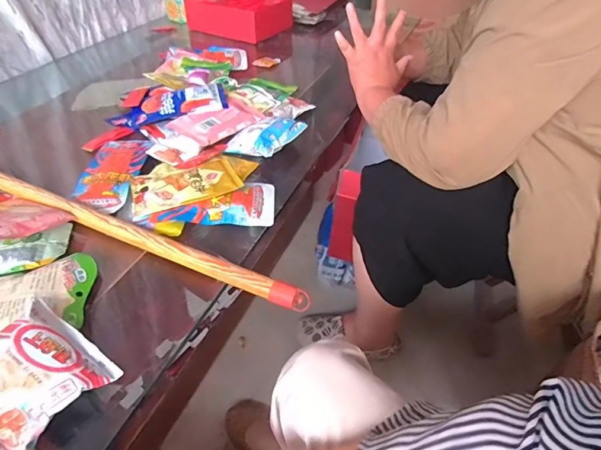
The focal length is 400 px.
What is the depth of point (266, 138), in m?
0.688
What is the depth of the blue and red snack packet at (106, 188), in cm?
64.1
